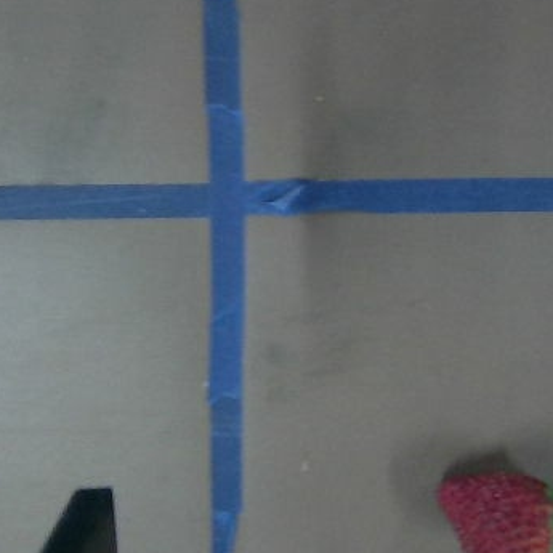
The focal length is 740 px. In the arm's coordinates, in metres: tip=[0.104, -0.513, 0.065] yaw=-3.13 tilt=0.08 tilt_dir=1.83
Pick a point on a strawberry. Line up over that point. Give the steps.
Strawberry: at (500, 513)
Spot straight below the gripper: (313, 383)
Offset right in the image ≈ 0.052 m
Offset up in the image ≈ -0.033 m
Image right, in the arm's axes = (cos(yaw), sin(yaw)) = (cos(-3.13), sin(-3.13)) = (-1.000, -0.012)
Image up, in the arm's axes = (-sin(yaw), cos(yaw)) = (0.012, -1.000)
Move = offset right · image right + offset up · image up = 0.052 · (-1.000, -0.012) + (-0.033) · (0.012, -1.000) = (-0.052, 0.032) m
Target = tip + move = (0.104, -0.513) + (-0.052, 0.032) = (0.052, -0.481) m
Distance to move = √((-0.052)² + 0.032²) = 0.061 m
Lined up before moving (within 0.02 m)? 0.061 ≥ 0.02, so no
